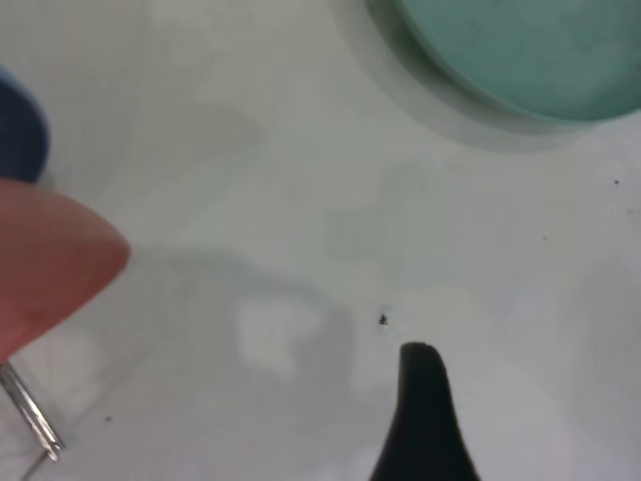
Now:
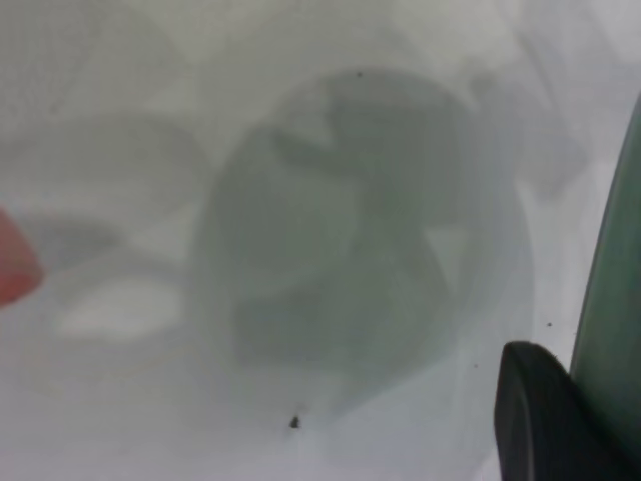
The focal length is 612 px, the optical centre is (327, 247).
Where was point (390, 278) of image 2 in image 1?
[445, 184]
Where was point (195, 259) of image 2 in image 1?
[271, 212]
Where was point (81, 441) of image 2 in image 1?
[224, 369]
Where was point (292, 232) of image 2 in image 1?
[346, 169]
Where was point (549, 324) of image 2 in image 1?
[618, 185]
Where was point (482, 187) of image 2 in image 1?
[516, 77]
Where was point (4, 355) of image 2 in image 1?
[152, 318]
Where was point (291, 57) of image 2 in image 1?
[306, 19]
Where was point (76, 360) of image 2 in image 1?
[203, 311]
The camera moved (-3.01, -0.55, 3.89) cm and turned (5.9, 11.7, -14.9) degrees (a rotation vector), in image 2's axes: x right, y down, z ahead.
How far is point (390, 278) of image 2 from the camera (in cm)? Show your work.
Match in image 1: (445, 184)
Lens distortion: small
With the camera's turn undone = (445, 184) rotated by (-5.9, -11.7, 14.9) degrees = (323, 263)
Disparity in x = 323 − 390 = -67 px
Pixels from centre = 323 − 327 = -4 px
Depth = (focal length × move right − pixels from centre × move ahead) ÷ disparity = (612 × (-3.01) − (-4) × 3.89) ÷ (-67) = (-1842.12 − (-15.56)) ÷ (-67) = -1826.56 ÷ (-67) = 27.3 cm
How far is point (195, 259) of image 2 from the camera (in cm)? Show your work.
Match in image 1: (271, 212)
Lens distortion: small
With the camera's turn undone = (271, 212) rotated by (-5.9, -11.7, 14.9) degrees = (146, 244)
Disparity in x = 146 − 195 = -49 px
Pixels from centre = 146 − 327 = -181 px
Depth = (focal length × move right − pixels from centre × move ahead) ÷ disparity = (612 × (-3.01) − (-181) × 3.89) ÷ (-49) = (-1842.12 − (-704.09)) ÷ (-49) = -1138.03 ÷ (-49) = 23.2 cm
